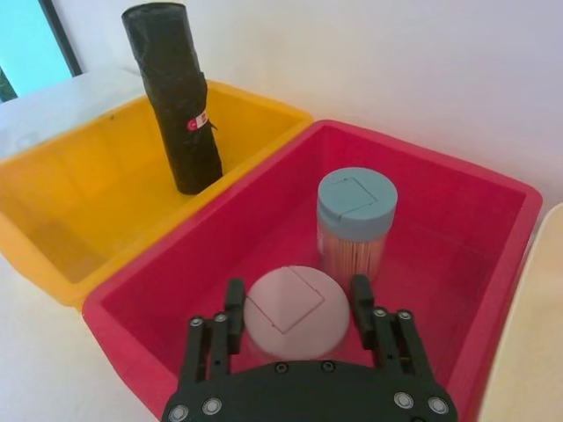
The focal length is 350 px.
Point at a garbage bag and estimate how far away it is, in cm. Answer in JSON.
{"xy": [173, 96], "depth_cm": 27.1}
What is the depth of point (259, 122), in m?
0.346
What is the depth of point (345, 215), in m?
0.205
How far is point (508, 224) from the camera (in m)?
0.248
